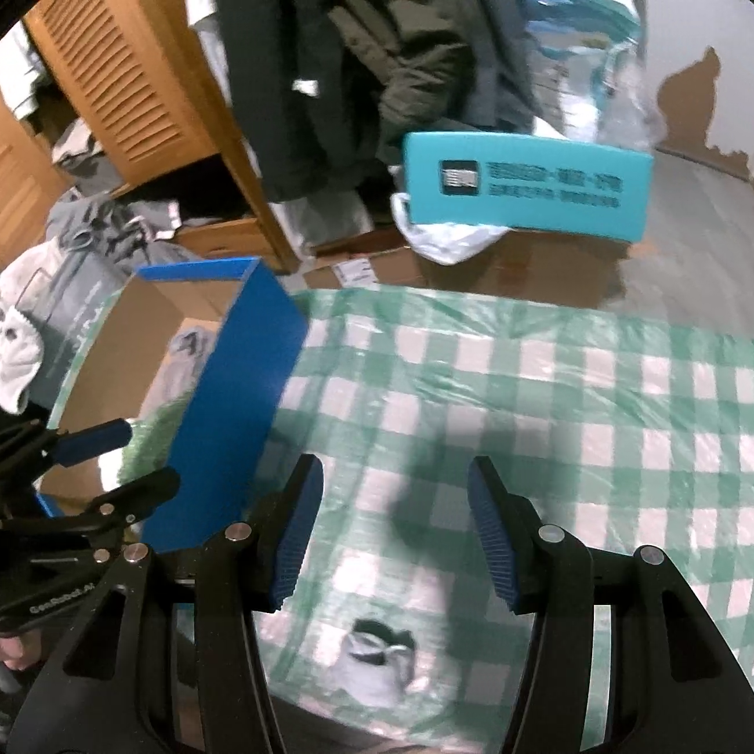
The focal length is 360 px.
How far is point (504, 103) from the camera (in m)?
0.361
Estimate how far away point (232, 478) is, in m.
0.278
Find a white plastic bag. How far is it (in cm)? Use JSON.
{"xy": [445, 242], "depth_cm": 47.5}
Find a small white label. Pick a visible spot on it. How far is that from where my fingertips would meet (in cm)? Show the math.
Where the fingertips would meet: at (396, 473), depth: about 12.9 cm
Small white label: at (355, 273), depth: about 72.5 cm
Forward = object depth - fingertip depth = 72.5 - 12.9 = 59.6 cm
Right of the fingertips: about -8.1 cm
Down from the fingertips: about -24.9 cm
Distance = sqrt(forward^2 + right^2 + down^2) = sqrt(59.6^2 + (-8.1)^2 + (-24.9)^2) = 65.1 cm
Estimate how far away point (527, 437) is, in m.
0.281
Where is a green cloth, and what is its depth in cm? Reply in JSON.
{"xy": [684, 441], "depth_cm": 23.9}
